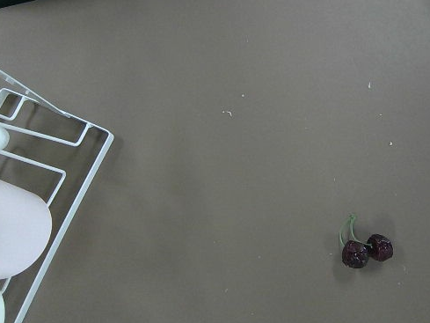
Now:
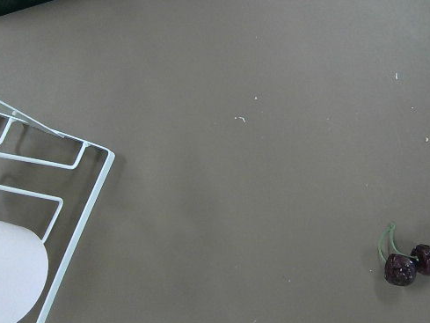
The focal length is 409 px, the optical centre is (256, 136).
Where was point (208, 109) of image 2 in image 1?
[200, 102]
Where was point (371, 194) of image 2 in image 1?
[337, 188]
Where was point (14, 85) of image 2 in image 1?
[28, 68]
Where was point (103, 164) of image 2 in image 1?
[103, 143]
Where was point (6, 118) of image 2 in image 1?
[19, 96]
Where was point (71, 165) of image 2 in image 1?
[75, 143]
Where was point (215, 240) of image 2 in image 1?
[197, 217]
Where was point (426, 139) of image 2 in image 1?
[390, 143]
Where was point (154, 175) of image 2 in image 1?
[147, 157]
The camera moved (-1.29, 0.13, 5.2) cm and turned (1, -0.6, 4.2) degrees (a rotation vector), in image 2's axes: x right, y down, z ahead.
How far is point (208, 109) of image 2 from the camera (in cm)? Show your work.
In image 1: (200, 102)
Lens distortion: small
Without the rotation = (200, 102) rotated by (-1, 0.6, -4.2) degrees = (202, 113)
Disparity in x = 202 − 208 = -6 px, too small to triangulate
Depth by eye ≈ 40.9 cm
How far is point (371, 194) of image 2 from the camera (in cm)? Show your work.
In image 1: (337, 188)
Lens distortion: small
Without the rotation = (337, 188) rotated by (-1, 0.6, -4.2) degrees = (346, 189)
Disparity in x = 346 − 371 = -25 px
Pixels from centre = 346 − 256 = 90 px
Depth = (focal length × move right − pixels from centre × move ahead) / disparity = (409 × (-1.29) − 90 × 5.2) / (-25) = (-527.61 − 468) / (-25) = -995.61 / (-25) = 39.8 cm
